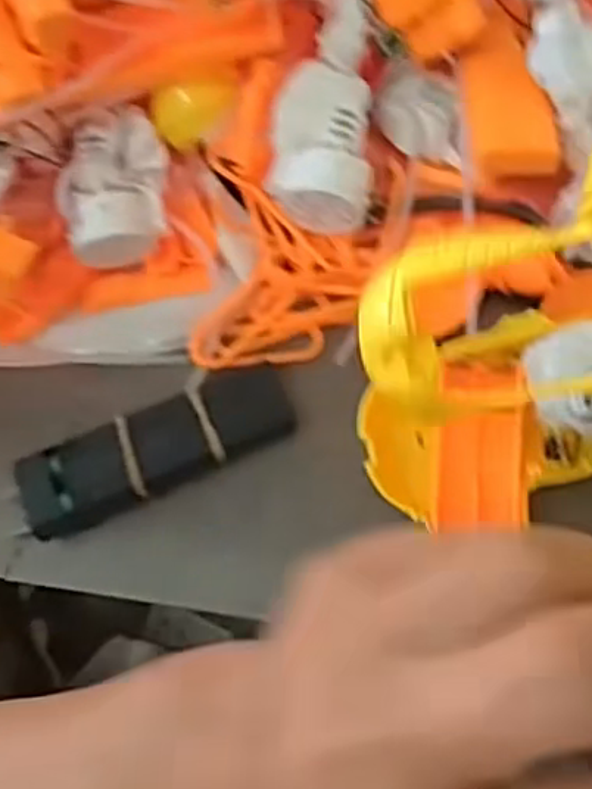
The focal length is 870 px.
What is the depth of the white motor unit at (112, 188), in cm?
37.7
